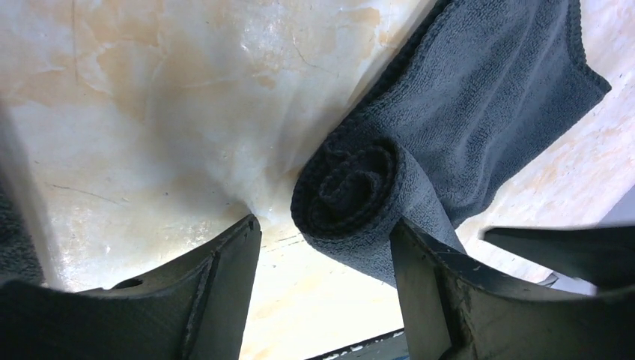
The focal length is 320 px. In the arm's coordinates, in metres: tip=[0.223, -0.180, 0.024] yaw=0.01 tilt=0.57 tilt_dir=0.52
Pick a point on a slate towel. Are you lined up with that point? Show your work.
Slate towel: at (488, 84)
Going straight down, the gripper lands at: (322, 222)
Offset right in the image ≈ 0.095 m
Offset up in the image ≈ 0.049 m
Image right, in the arm's axes = (cos(yaw), sin(yaw)) = (cos(0.01), sin(0.01)) = (1.000, 0.010)
Image up, in the arm's axes = (-sin(yaw), cos(yaw)) = (-0.010, 1.000)
Move = offset right * image right + offset up * image up = 0.095 * (1.000, 0.010) + 0.049 * (-0.010, 1.000) = (0.095, 0.050) m
New position = tip + move = (0.223, -0.180) + (0.095, 0.050) = (0.318, -0.130) m
Distance to move = sqrt(0.095^2 + 0.050^2) = 0.107 m
Lined up (within 0.02 m)? 0.107 >= 0.02, so no
